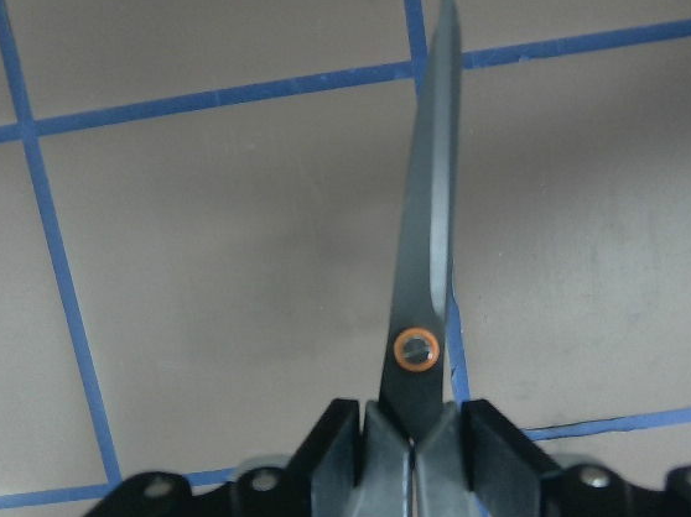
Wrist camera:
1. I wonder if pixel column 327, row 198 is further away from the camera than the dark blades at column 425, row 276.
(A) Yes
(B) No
(A)
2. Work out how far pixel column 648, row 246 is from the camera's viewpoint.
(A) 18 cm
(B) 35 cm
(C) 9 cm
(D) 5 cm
(B)
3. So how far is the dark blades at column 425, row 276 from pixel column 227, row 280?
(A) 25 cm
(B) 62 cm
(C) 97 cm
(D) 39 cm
(A)
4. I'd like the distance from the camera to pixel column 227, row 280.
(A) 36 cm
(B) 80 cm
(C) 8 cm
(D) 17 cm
(A)
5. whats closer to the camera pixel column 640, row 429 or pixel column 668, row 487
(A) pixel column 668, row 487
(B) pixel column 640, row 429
(A)
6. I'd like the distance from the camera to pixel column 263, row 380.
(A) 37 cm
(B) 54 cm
(A)
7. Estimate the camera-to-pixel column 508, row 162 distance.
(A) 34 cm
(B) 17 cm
(A)
